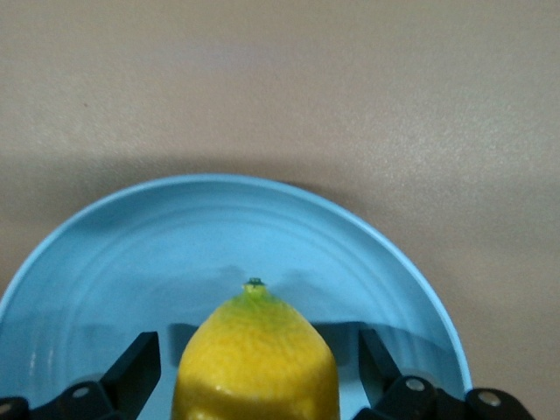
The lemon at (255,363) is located 6.2 cm from the end effector's fingertips.
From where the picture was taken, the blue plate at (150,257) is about 14.7 cm away.
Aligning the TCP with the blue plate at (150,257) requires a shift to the left.
